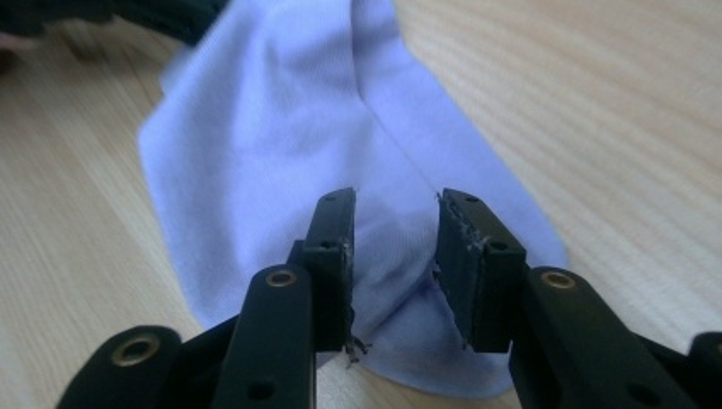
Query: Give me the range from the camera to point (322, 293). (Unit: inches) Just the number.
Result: 2.9
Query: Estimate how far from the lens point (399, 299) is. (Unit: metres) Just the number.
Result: 0.099
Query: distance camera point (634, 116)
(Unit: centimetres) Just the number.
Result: 12.8
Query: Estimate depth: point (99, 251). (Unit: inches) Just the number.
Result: 5.5
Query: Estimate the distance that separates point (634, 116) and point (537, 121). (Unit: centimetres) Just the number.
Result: 3.2
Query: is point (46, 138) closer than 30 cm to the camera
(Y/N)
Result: Y.
